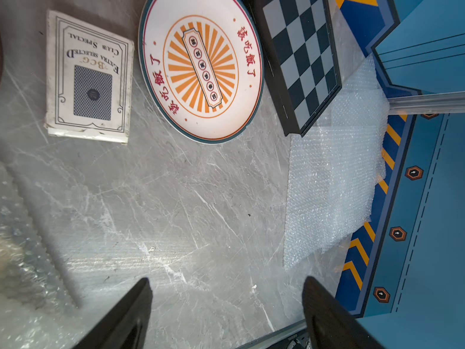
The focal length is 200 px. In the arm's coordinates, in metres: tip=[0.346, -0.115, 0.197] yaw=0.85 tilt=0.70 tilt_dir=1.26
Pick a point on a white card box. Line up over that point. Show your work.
White card box: pixel (89, 77)
Where the gripper would land: (134, 194)
Error right in the picture: about -0.032 m
Error up in the picture: about 0.112 m
Picture right, in the arm's axes = (cos(yaw), sin(yaw)) = (cos(0.85), sin(0.85)) = (0.660, 0.751)
Picture up, in the arm's axes = (-sin(yaw), cos(yaw)) = (-0.751, 0.660)
Move = error right * picture right + error up * picture up = -0.032 * (0.660, 0.751) + 0.112 * (-0.751, 0.660) = (-0.105, 0.050) m
Target = tip + move = (0.346, -0.115) + (-0.105, 0.050) = (0.241, -0.065) m
Distance to move = sqrt((-0.105)^2 + 0.050^2) = 0.116 m
Lined up already (within 0.02 m)? 0.116 >= 0.02, so no
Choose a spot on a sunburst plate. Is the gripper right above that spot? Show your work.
Sunburst plate: pixel (201, 70)
Where the gripper would land: (134, 194)
Error right in the picture: about 0.090 m
Error up in the picture: about 0.139 m
Picture right, in the arm's axes = (cos(yaw), sin(yaw)) = (cos(0.85), sin(0.85)) = (0.660, 0.751)
Picture up, in the arm's axes = (-sin(yaw), cos(yaw)) = (-0.751, 0.660)
Move = error right * picture right + error up * picture up = 0.090 * (0.660, 0.751) + 0.139 * (-0.751, 0.660) = (-0.045, 0.159) m
Target = tip + move = (0.346, -0.115) + (-0.045, 0.159) = (0.301, 0.044) m
Distance to move = sqrt((-0.045)^2 + 0.159^2) = 0.165 m
Lined up (within 0.02 m)? 0.165 >= 0.02, so no
